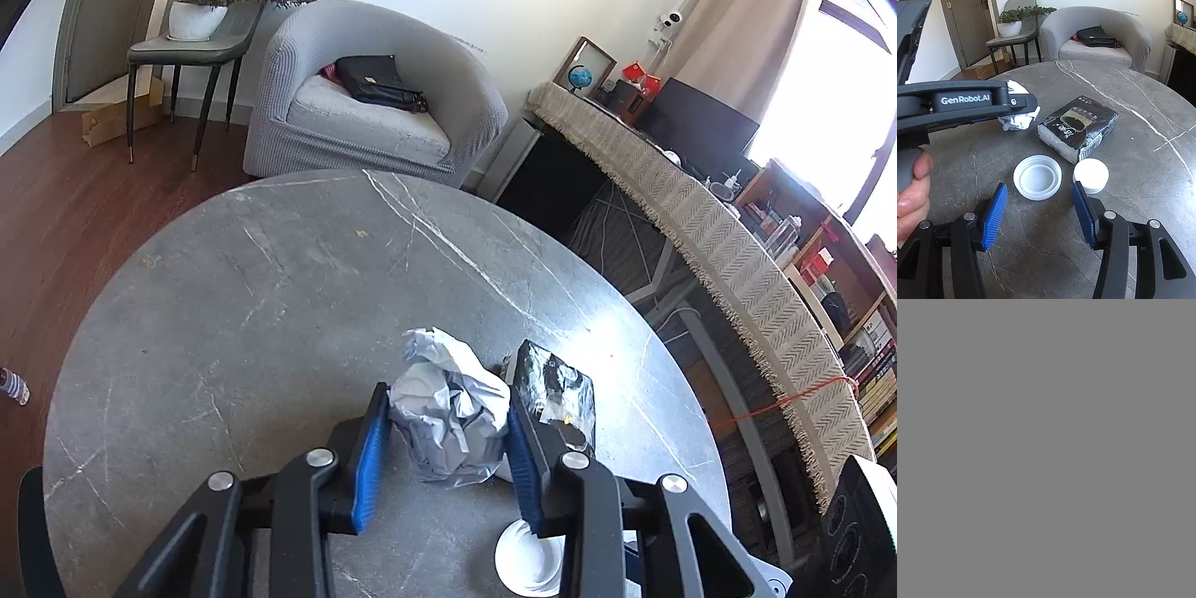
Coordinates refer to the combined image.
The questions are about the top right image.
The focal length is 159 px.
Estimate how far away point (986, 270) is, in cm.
8.8
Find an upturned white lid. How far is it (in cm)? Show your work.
Pixel: (1037, 177)
Endpoints: (1018, 191), (1058, 163)
Apparent size = √((1058 - 1018)² + (191 - 163)²) = 49 px
Physical size ≈ 4.1 cm
Distance = focal length × physical size / apparent size = 159 × 4.1 / 49 = 13.3 cm
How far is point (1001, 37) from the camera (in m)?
1.172
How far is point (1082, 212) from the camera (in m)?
0.086
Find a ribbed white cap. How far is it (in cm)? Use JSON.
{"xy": [1091, 175], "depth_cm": 12.4}
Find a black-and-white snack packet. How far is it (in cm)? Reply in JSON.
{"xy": [1077, 126], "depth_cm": 14.0}
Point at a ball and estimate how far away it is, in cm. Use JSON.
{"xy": [1018, 122], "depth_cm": 14.4}
